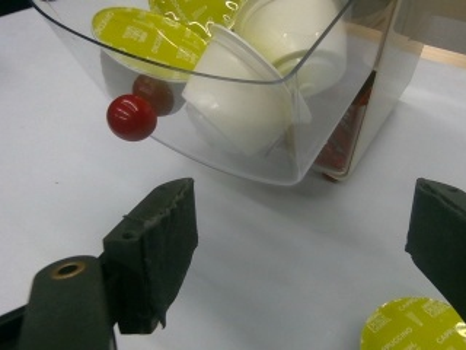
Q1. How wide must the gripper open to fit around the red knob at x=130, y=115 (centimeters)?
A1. It's about 1.6 centimeters across.

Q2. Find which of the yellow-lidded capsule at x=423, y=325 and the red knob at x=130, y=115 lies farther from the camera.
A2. The yellow-lidded capsule lies farther out.

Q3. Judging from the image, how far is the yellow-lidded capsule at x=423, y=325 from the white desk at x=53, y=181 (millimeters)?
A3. It comes to 265 millimeters.

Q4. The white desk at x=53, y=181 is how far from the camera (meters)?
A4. About 0.242 meters from the camera.

